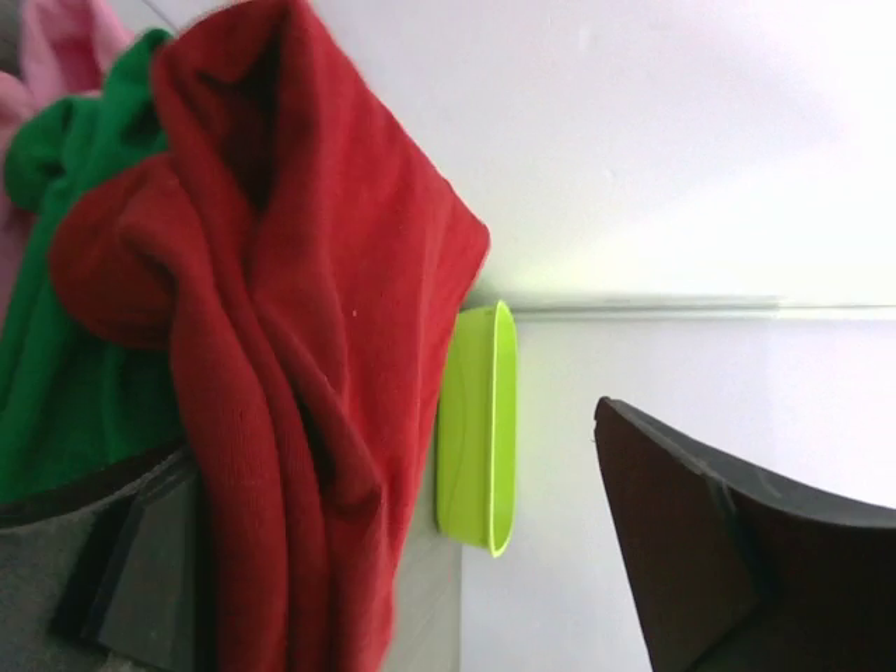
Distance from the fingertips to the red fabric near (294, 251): 6.0 centimetres.
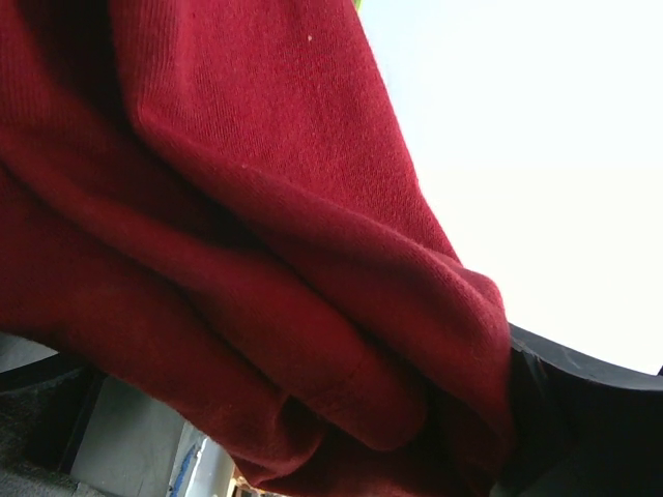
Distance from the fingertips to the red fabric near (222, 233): 7.2 centimetres.
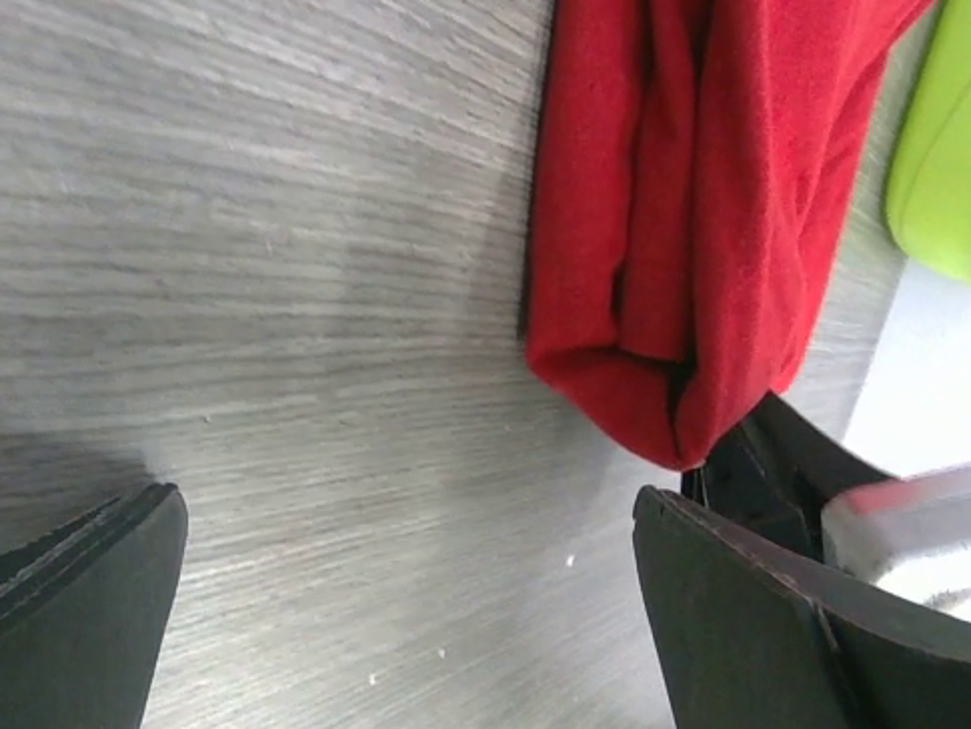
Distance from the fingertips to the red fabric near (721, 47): 13.5 centimetres.
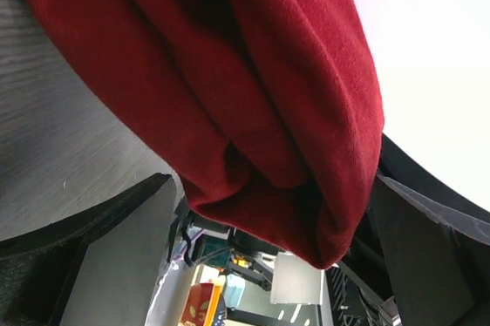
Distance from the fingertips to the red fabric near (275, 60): 7.6 centimetres.
